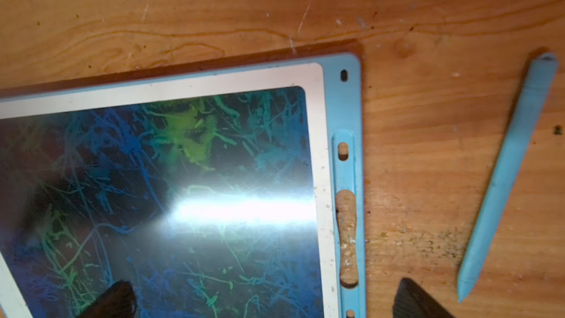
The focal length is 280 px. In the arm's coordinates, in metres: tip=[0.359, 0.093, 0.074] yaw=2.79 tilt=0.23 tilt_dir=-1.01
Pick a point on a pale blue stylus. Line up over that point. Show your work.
Pale blue stylus: pixel (543, 66)
Spot straight below the gripper: (286, 204)
Gap right in the image ≈ 0.100 m
Gap up in the image ≈ 0.068 m
Image right, in the arm's axes = (cos(yaw), sin(yaw)) = (cos(2.79), sin(2.79)) = (-0.939, 0.344)
Image up, in the arm's axes = (-sin(yaw), cos(yaw)) = (-0.344, -0.939)
Move = gap right × image right + gap up × image up = 0.100 × (-0.939, 0.344) + 0.068 × (-0.344, -0.939) = (-0.117, -0.029) m
Goal = tip + move = (0.359, 0.093) + (-0.117, -0.029) = (0.242, 0.064) m
Distance to move = √((-0.117)² + (-0.029)²) = 0.121 m
Lined up already (within 0.02 m)? 0.121 ≥ 0.02, so no
